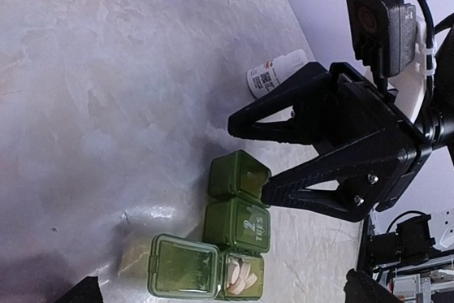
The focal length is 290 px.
Is the lid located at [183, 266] more than 1.7 centimetres distant from the gripper fingertips along a straight line?
Answer:
yes
To reach the white bottle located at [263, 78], which way would the lid need to slide across the image, right or left?
Answer:
right
Taking the white bottle as the starting point, is the lid up or down in the frame?
Answer:
down
In this wrist-camera image, is the white bottle closer to the camera than the lid or farther from it?
Answer:
farther
